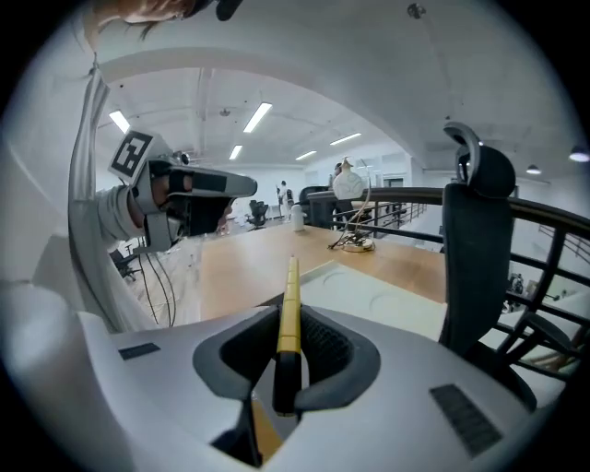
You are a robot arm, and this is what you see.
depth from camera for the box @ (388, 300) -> Maybe 18.9cm.
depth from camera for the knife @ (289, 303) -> Maybe 10.3cm.
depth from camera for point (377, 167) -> Maybe 406.9cm.
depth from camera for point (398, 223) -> Maybe 263.9cm.
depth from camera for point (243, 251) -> Maybe 69.1cm.
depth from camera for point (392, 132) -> Maybe 191.6cm.
